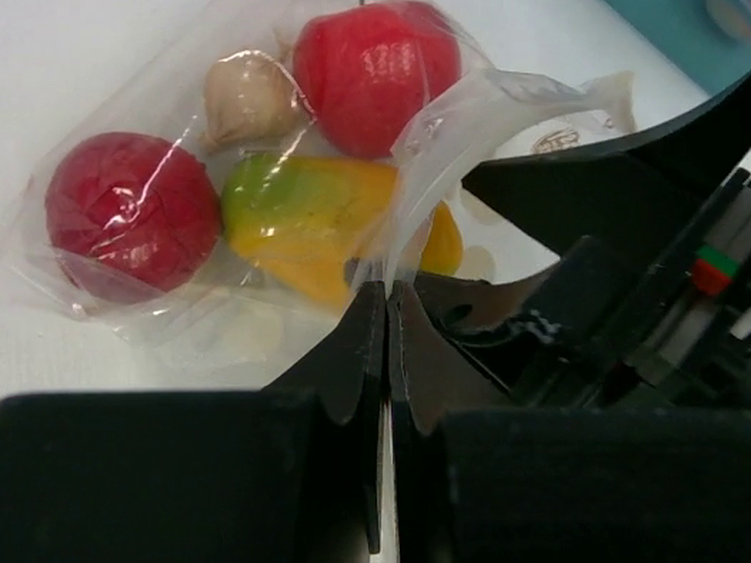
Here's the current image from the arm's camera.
Pulling the round red fruit at (127, 207) to centre it in the picture: is the leading edge its left or right side? right
Reading the picture as a north-up map, is the red apple further south than the yellow-green mango? no
Imagine looking back at the camera from the far side of the scene. Would the round red fruit at (127, 207) be on your right or left compared to the yellow-green mango? right
